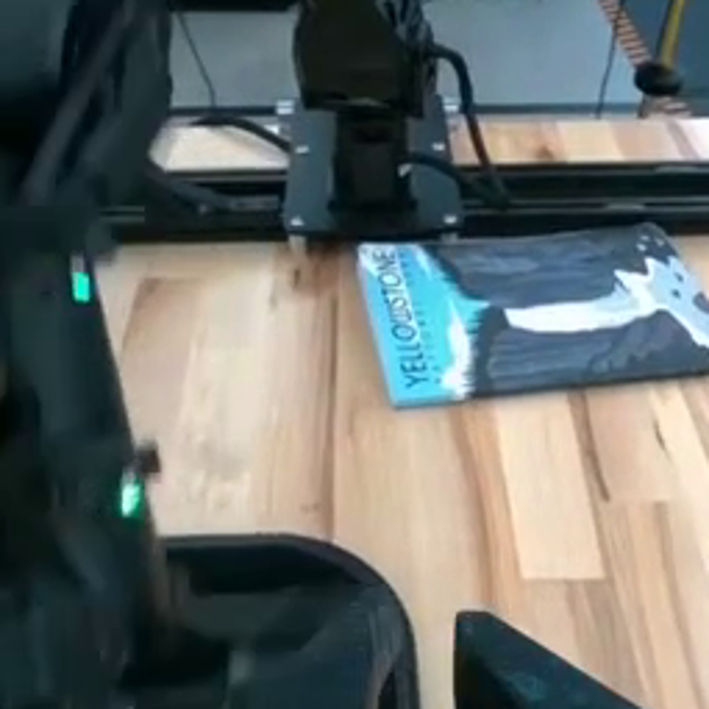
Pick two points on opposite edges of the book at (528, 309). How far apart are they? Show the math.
True size: about 22.2 cm
Edge pixels: (374, 327), (703, 290)
Size in pixels = sqrt((703 - 374)^2 + (327 - 290)^2) = 331 px
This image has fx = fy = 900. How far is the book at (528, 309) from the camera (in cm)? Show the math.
Distance from the camera = focal length * true size / size in pixels = 900 * 22.2 / 331 = 60.4 cm
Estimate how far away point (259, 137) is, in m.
0.76
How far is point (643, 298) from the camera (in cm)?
59.3
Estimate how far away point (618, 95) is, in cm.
285.4
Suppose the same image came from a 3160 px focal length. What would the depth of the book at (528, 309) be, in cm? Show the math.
Distance from the camera = focal length * true size / size in pixels = 3160 * 22.2 / 331 = 211.9 cm
